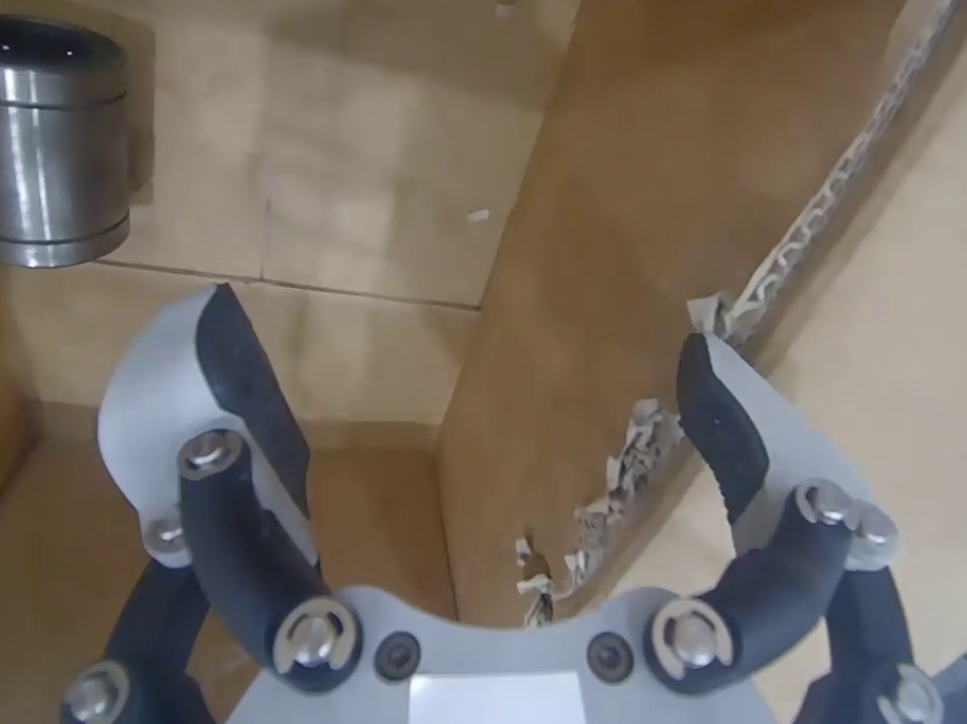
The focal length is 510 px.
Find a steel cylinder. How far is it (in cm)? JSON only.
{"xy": [35, 140], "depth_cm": 14.4}
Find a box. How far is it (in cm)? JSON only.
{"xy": [614, 124], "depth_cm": 17.8}
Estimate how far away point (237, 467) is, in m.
0.08
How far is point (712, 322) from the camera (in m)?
0.12
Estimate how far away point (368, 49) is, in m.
0.20
